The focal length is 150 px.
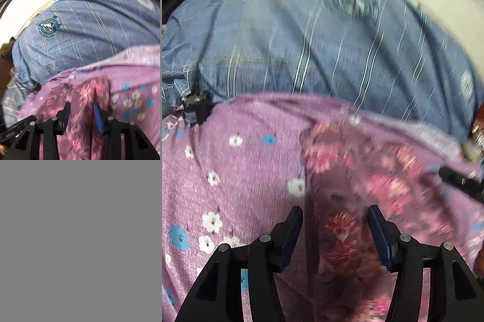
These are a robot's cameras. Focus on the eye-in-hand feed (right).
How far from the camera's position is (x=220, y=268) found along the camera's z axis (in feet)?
0.151

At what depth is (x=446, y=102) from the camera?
0.303 m

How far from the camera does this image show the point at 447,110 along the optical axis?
1.045 ft

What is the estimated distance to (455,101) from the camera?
302mm

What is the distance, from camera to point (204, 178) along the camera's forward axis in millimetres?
134

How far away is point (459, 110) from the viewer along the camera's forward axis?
319 millimetres

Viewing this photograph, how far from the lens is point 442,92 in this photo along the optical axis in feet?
0.938

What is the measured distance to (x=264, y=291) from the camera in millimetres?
38
